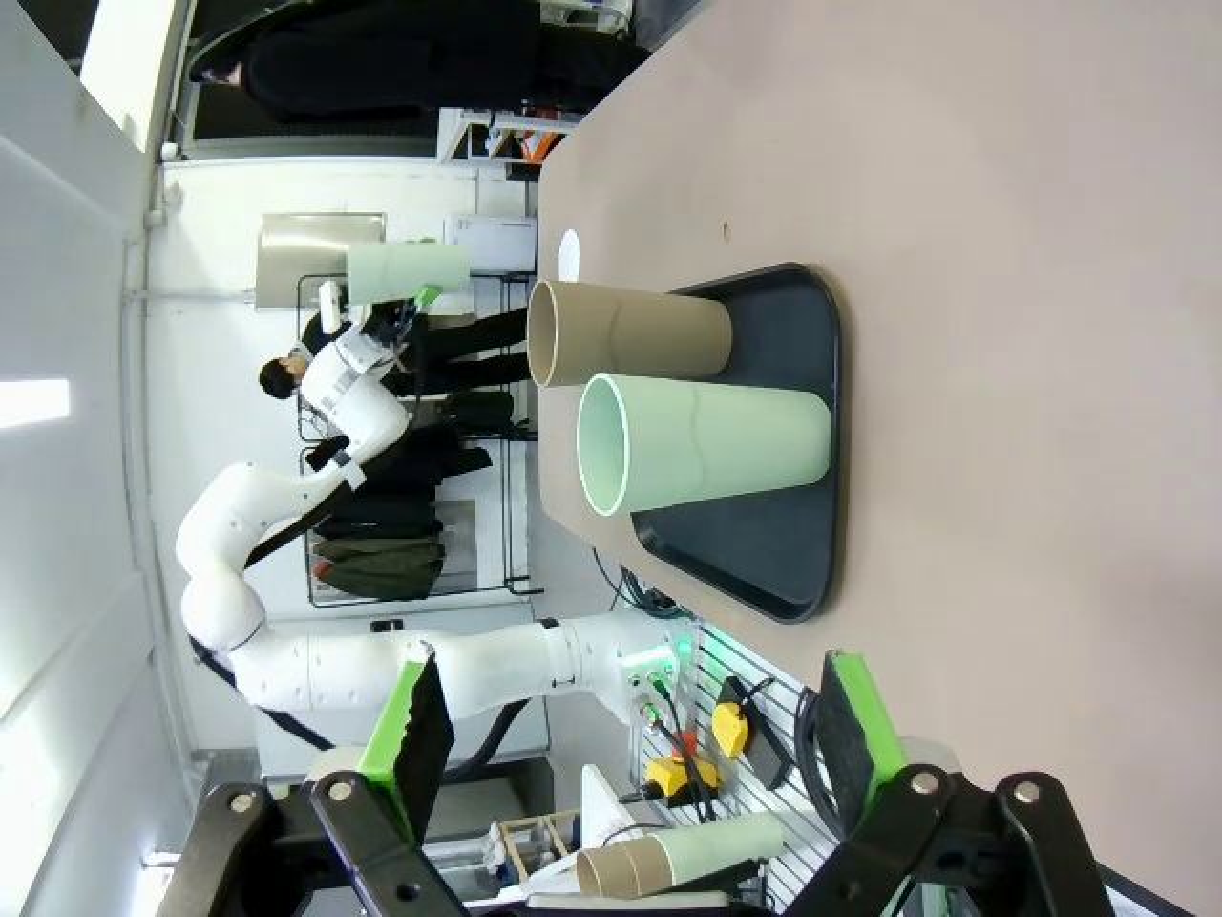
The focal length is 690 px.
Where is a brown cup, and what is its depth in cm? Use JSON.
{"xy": [631, 329], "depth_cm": 52.4}
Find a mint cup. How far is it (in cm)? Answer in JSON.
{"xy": [707, 442], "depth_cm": 40.7}
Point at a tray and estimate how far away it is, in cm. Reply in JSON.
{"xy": [783, 554], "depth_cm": 51.9}
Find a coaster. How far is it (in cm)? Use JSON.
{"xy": [569, 249], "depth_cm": 94.7}
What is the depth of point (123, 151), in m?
2.681
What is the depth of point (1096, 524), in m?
0.272
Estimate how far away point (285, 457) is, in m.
3.858
